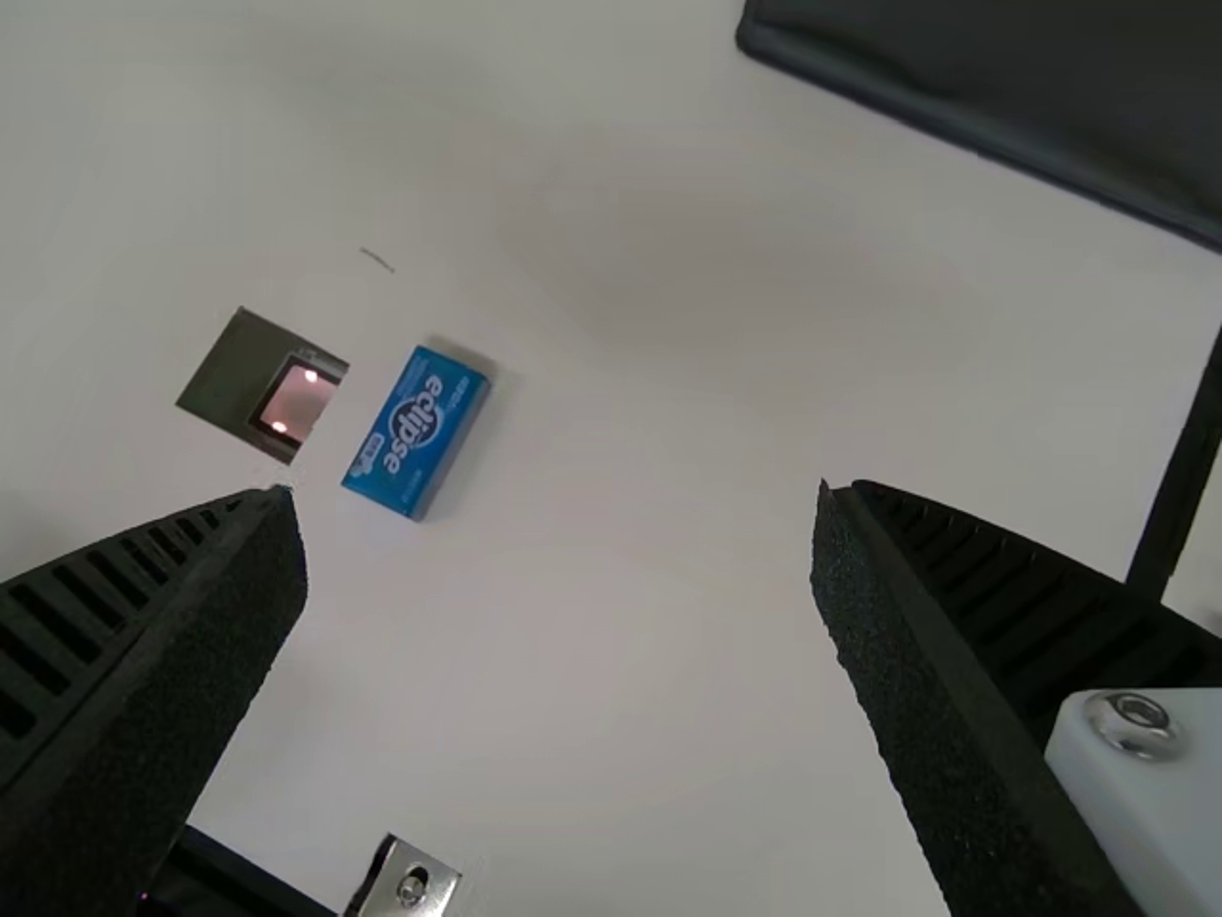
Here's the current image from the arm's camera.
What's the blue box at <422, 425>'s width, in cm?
The blue box at <422, 425>: about 4.0 cm.

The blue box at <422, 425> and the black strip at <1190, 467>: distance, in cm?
Roughly 37.3 cm in a straight line.

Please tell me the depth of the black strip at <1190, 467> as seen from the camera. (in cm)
I'd estimate 36.4 cm.

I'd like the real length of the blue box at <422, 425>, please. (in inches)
About 3.0 in, I think.

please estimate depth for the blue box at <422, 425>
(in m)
0.353 m or so.

